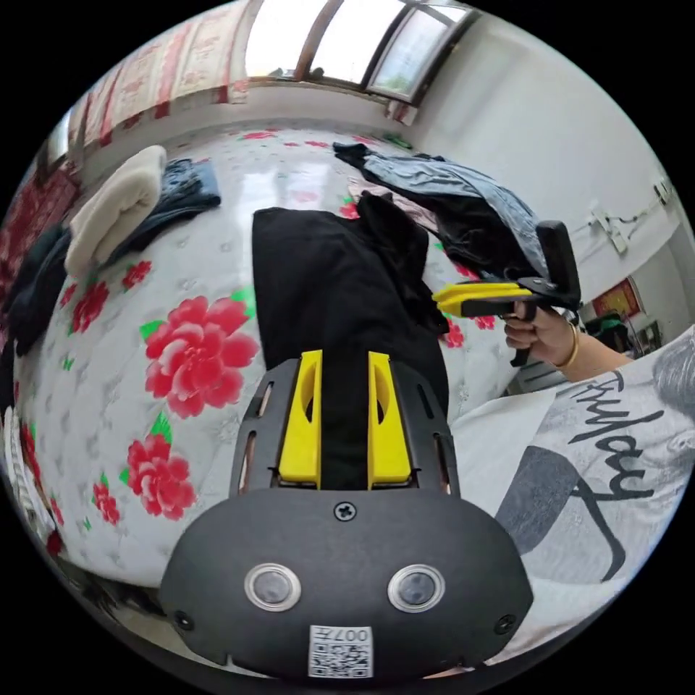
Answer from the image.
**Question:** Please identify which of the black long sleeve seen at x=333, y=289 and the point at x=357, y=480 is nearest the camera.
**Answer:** The point at x=357, y=480 sits closer.

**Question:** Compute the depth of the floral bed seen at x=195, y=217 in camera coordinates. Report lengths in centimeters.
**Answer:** I'd say 35.2 centimeters.

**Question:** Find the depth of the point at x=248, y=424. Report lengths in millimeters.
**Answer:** About 74 millimeters from the camera.

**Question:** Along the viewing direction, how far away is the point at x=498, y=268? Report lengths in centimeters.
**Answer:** The camera is 52.0 centimeters from the point at x=498, y=268.

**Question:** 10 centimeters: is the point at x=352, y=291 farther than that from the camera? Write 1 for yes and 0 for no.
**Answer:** 1

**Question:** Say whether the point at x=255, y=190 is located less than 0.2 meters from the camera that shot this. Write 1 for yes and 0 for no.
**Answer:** 0

